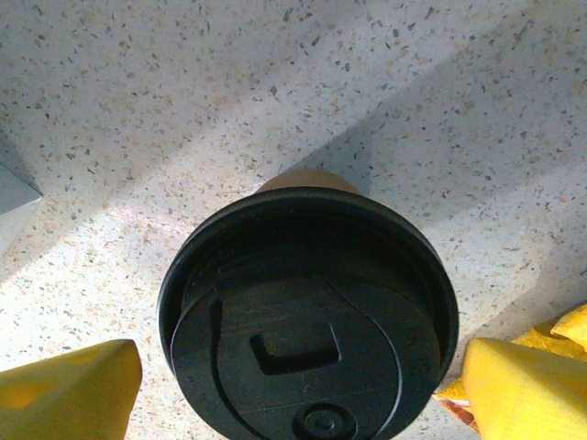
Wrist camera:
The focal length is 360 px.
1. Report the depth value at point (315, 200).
9.1 centimetres
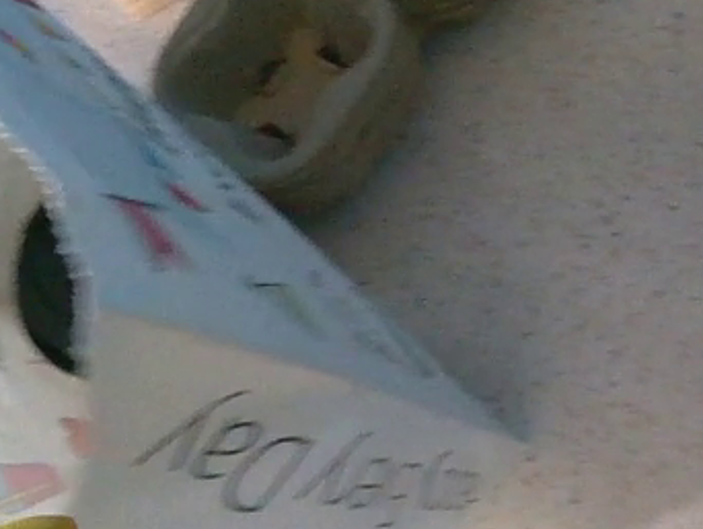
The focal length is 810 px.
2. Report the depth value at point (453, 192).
38.5 centimetres
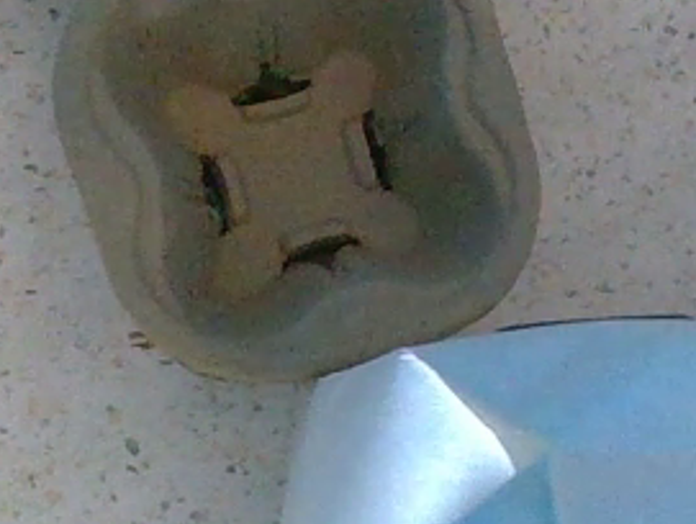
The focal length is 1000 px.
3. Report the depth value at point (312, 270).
27.1 centimetres
